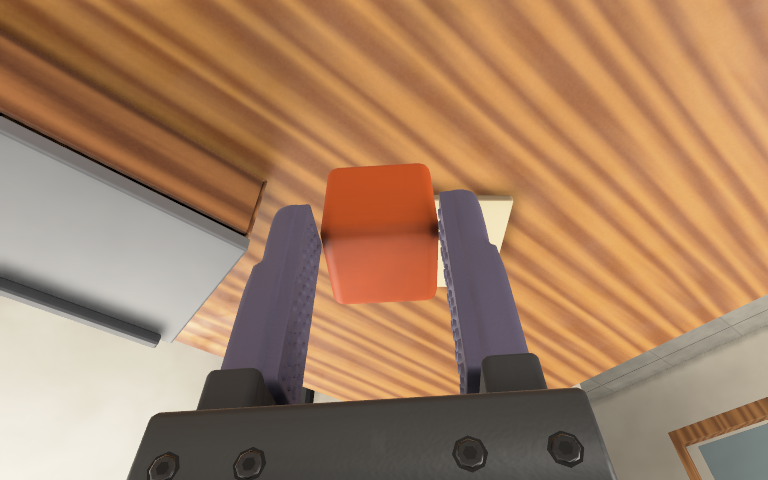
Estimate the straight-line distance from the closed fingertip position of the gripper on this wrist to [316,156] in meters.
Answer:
0.20

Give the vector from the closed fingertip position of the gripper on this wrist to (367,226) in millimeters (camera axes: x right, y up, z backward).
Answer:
(-3, -2, -1)

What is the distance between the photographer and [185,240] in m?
0.27

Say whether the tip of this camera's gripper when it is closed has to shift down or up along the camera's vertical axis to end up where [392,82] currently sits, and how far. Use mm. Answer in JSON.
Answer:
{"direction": "up", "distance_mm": 93}

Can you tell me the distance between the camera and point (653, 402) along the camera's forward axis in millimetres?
2700

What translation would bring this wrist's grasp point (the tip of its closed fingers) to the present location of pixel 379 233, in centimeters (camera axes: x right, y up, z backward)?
(0.1, -0.4, -0.1)

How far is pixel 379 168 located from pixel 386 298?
1.74 inches

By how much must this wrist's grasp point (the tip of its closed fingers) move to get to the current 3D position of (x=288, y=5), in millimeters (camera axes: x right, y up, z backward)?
(-52, 126, -120)

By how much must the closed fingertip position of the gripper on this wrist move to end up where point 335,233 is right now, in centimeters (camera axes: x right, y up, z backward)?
(-1.2, -0.4, -0.1)

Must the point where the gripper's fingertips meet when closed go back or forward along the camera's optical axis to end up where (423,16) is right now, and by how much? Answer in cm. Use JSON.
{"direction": "forward", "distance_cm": 12.4}

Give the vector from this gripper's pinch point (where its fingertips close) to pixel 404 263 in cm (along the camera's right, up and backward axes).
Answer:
(0.8, -1.3, -0.9)

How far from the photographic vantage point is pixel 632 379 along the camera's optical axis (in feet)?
9.22

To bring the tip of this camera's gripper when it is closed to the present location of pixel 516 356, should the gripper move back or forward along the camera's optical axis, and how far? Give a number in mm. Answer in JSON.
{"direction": "back", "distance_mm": 49}

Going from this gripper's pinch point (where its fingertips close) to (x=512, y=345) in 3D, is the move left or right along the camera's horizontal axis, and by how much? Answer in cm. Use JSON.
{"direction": "right", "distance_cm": 2.6}

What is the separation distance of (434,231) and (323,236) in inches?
1.30

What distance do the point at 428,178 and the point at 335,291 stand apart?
49mm

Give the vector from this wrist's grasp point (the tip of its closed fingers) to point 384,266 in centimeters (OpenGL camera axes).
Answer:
(0.2, -1.4, -0.9)

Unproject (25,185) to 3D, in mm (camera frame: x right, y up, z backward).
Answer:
(-195, 30, -242)

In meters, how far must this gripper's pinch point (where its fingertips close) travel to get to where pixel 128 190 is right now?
0.18

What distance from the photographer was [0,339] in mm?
1487
